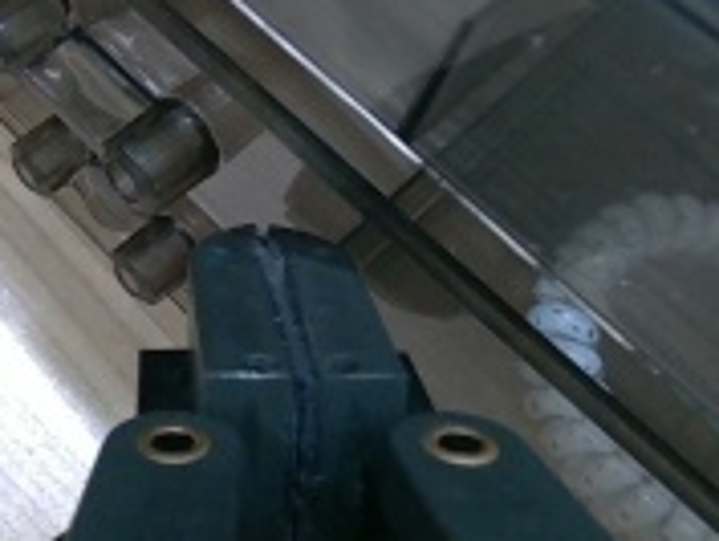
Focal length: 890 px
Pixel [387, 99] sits 8.7 centimeters from the camera.
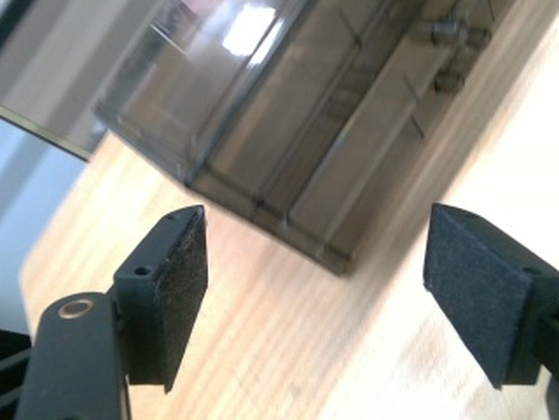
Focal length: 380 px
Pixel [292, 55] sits 12.6 centimeters from the camera.
